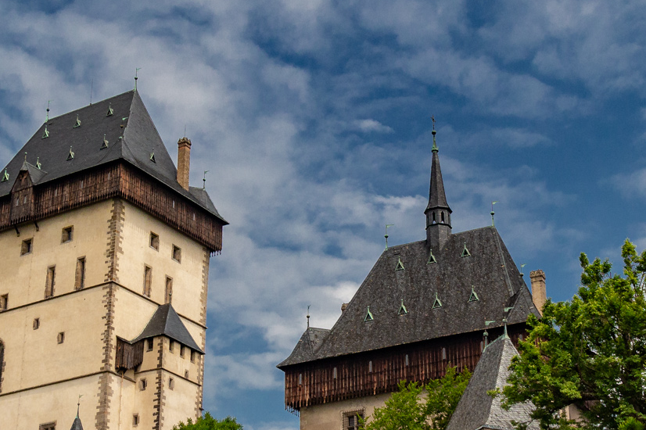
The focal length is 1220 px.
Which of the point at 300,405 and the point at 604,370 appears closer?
the point at 604,370

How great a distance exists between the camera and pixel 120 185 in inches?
1856

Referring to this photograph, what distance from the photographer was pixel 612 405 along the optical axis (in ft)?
79.3

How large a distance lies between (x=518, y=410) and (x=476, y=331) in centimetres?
1068

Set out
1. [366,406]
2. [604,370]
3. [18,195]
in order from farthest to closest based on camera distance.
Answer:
[18,195] > [366,406] > [604,370]

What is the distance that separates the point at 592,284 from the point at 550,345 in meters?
1.62

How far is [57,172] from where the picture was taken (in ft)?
164

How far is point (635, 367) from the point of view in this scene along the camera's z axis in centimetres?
2399

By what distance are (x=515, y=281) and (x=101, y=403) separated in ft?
50.0

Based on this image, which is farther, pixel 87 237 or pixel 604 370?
pixel 87 237

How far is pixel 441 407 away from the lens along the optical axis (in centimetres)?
3434

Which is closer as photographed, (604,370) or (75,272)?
(604,370)

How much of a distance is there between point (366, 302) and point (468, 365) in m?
5.96

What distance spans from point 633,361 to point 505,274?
18.0 meters

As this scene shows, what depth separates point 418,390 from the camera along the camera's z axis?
37.1 meters

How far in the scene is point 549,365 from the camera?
2497 centimetres

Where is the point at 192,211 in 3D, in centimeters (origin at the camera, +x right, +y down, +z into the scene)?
(-543, -14, 5126)

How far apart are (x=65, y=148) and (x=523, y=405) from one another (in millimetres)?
28178

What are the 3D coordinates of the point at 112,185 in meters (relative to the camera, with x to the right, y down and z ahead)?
(-8.11, -1.12, 47.39)

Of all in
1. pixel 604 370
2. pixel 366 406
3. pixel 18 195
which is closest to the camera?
pixel 604 370

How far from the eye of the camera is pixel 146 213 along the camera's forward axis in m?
48.8

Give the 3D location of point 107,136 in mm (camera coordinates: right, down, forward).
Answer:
(-8852, -3228, 50584)

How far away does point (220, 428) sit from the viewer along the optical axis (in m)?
41.0
